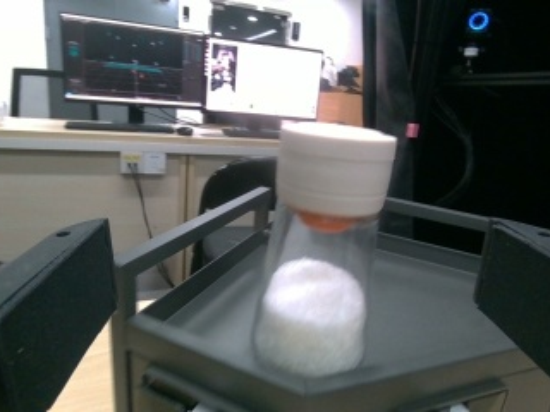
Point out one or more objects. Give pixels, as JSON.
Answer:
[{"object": "white-lidded jar", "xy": [323, 258]}]

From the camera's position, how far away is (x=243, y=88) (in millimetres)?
1818

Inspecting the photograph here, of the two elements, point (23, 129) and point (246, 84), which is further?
point (246, 84)

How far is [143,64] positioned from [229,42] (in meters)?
0.409

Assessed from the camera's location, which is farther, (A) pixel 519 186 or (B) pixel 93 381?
(A) pixel 519 186

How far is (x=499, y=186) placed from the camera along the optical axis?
55.58 inches

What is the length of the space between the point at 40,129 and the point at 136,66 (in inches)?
20.27

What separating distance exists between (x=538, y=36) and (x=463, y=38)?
251 millimetres

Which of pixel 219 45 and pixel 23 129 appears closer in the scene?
pixel 23 129

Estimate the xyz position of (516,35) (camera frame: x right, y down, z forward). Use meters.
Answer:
(0.814, -0.578, 1.293)

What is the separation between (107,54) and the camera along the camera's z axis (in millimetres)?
1575

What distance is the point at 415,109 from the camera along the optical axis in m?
1.485

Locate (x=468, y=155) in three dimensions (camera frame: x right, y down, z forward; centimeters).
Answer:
(74.2, -19.5, 146.9)

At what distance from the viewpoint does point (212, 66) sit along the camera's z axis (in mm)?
1745

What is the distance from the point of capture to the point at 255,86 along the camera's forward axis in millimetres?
1834

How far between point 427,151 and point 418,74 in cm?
30.9

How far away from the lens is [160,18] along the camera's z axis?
276.1 cm

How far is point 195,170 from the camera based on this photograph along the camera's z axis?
1.539m
